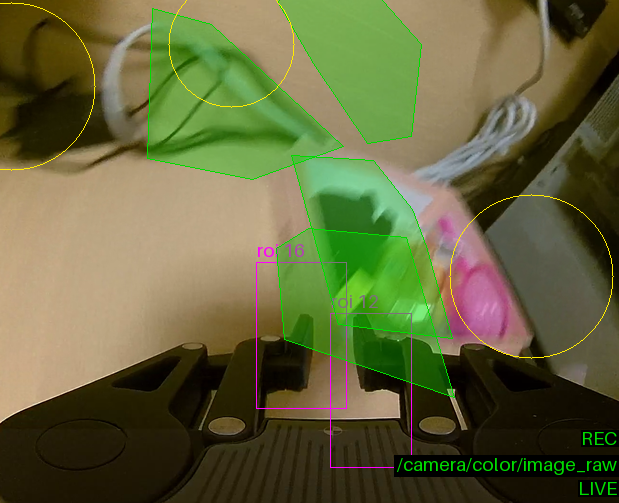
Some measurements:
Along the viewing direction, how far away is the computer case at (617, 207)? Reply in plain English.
Roughly 28.3cm.

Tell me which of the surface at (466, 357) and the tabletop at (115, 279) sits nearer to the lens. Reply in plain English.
The surface at (466, 357) is closer to the camera.

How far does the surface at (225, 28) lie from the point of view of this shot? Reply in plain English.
Close to 27.3cm.

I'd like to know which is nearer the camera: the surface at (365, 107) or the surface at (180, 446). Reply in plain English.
It looks like the surface at (180, 446) is nearer.

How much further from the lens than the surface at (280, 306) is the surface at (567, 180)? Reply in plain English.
Something like 9.7cm.

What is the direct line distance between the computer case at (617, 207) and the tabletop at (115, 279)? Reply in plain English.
My estimate is 47.6cm.

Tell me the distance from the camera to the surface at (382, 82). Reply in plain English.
Maybe 34.0cm.

